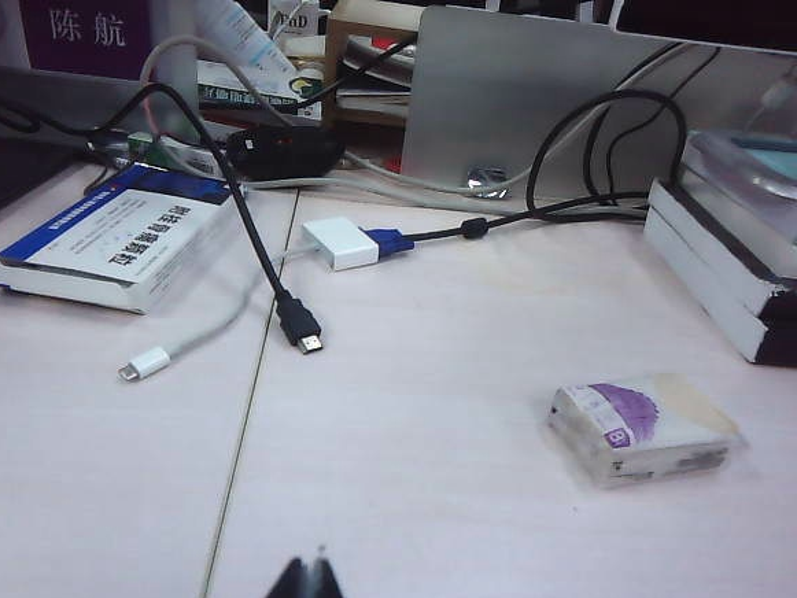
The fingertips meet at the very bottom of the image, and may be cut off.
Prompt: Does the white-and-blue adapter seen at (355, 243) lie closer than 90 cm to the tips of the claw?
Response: Yes

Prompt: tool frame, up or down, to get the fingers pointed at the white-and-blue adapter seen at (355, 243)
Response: Down

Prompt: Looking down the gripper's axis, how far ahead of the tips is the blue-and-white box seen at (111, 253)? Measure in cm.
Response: Around 31.8 cm

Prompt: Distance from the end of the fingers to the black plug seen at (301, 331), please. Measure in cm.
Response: Around 29.0 cm

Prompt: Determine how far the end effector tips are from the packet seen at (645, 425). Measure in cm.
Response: Around 25.5 cm

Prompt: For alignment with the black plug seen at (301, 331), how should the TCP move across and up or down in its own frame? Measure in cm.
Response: Left 3.5 cm; down 10.5 cm

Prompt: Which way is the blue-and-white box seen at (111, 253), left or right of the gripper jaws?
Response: Left

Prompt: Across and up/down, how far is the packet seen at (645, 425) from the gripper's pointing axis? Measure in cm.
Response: Right 14.2 cm; down 10.9 cm

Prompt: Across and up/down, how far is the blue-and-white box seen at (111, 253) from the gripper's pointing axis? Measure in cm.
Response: Left 16.3 cm; down 7.5 cm

